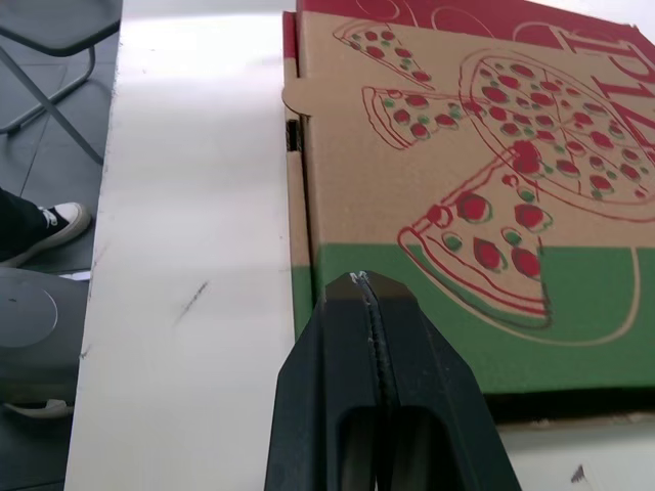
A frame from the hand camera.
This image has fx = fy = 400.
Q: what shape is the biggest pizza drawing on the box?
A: round
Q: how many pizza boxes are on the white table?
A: just one
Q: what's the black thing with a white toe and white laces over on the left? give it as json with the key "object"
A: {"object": "shoe"}
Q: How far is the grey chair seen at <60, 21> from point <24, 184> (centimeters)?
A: 48 cm
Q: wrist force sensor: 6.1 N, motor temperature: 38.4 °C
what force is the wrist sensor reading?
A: 6.1 N
